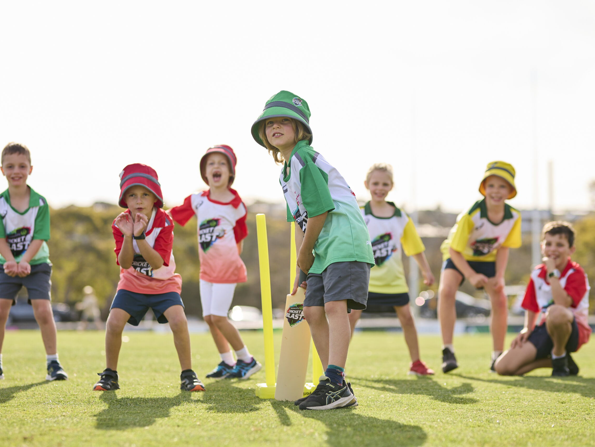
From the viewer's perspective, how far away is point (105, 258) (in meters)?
27.8

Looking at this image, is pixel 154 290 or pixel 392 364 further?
pixel 392 364

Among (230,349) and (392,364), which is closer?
(230,349)

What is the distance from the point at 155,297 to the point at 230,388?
80 cm

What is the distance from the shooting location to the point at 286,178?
341 cm

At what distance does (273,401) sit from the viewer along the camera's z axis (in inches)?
133

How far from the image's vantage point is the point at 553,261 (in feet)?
17.6

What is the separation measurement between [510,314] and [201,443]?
102 ft

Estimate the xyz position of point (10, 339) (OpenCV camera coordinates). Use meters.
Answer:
(-5.03, 2.03, 10.66)

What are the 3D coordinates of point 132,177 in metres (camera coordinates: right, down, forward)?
(-1.07, -0.30, 3.95)

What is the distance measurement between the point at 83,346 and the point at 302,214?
6.83 metres

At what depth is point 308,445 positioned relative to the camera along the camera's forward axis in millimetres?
2125

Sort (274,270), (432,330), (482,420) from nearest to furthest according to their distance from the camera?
(482,420)
(432,330)
(274,270)

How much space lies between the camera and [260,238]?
3714 millimetres

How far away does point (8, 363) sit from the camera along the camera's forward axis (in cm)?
582

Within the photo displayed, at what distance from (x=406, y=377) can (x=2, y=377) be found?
317 centimetres

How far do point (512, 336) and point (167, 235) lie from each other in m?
14.2

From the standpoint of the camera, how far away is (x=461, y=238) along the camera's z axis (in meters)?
5.84

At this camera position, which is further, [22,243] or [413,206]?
[413,206]

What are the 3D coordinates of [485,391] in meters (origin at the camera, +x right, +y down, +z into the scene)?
(1.25, 1.11, 4.04)

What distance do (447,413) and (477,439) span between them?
0.66 meters

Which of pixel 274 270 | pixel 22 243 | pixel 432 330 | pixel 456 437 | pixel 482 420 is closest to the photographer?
pixel 456 437

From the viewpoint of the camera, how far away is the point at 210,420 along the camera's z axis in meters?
2.68
